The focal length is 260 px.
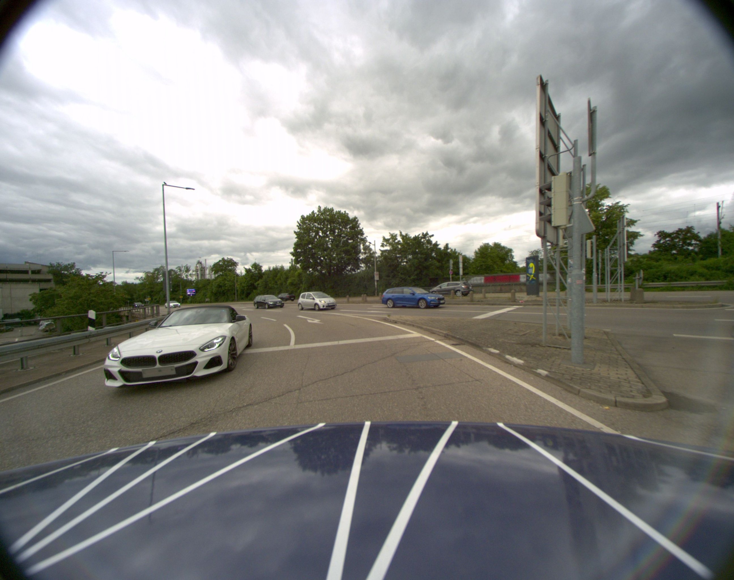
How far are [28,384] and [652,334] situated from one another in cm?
1460

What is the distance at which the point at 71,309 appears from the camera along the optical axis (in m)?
30.3

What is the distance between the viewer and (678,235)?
32.3 meters

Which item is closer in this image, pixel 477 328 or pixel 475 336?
pixel 475 336

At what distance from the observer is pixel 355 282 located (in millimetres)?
42468

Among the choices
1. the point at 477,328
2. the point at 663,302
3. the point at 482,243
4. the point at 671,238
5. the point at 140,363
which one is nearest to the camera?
the point at 140,363

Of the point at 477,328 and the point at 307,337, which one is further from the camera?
the point at 307,337

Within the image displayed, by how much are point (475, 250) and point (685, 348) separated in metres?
47.7

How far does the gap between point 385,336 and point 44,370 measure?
854 centimetres

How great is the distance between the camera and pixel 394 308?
17.7 metres

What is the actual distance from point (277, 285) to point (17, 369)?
50.6 m

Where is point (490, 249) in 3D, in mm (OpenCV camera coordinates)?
(23591, -8391, 49793)

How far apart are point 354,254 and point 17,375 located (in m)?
36.8

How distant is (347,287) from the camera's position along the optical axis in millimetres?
44039

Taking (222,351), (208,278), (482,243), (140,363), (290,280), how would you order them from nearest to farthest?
(140,363)
(222,351)
(290,280)
(482,243)
(208,278)

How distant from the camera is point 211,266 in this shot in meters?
76.1

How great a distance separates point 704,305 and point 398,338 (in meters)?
13.1

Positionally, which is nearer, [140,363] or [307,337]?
[140,363]

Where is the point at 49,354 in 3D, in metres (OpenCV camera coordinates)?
(-7.32, 1.43, 5.92)

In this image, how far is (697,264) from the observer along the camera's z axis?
2063 centimetres

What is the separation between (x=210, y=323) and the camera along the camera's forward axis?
6.97 metres

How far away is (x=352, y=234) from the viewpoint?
1676 inches

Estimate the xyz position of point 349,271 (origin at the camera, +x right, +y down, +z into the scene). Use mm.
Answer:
(-3525, -3906, 47232)
